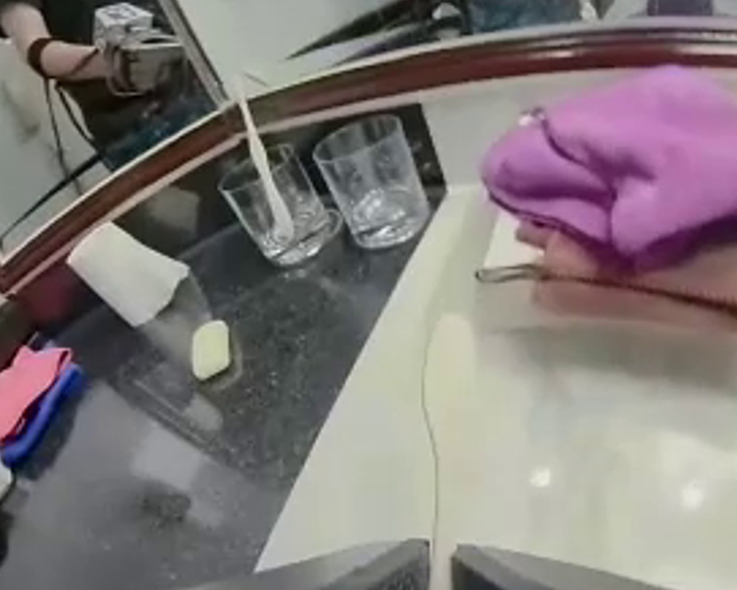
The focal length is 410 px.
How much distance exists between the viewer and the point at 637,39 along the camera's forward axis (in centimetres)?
22.1

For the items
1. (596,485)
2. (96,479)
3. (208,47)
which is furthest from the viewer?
(208,47)

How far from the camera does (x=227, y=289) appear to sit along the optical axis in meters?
0.428

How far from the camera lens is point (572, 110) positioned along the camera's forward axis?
0.212 metres

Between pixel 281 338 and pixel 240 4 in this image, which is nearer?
pixel 281 338

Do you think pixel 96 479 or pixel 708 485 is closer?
pixel 708 485

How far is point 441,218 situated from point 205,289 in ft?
0.872

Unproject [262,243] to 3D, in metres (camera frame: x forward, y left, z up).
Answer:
(0.399, 0.103, 0.050)

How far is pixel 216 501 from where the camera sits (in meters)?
0.247

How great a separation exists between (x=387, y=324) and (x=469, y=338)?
64 mm

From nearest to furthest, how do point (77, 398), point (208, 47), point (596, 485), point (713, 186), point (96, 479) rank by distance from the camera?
point (713, 186), point (596, 485), point (96, 479), point (77, 398), point (208, 47)

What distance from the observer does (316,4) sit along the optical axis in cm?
96.1

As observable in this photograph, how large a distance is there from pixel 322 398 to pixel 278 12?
37.34 inches

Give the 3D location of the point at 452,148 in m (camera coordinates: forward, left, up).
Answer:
(0.361, -0.074, 0.136)

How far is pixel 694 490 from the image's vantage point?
0.454ft

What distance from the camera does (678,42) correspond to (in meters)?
0.206

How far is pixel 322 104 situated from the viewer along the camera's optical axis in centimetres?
38.3

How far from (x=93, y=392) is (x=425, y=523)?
15.34 inches

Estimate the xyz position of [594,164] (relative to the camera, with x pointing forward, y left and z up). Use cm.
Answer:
(18.6, -11.4, 7.0)

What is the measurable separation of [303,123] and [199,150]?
0.141 m

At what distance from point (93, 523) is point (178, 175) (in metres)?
0.373

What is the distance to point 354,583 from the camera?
0.079 metres
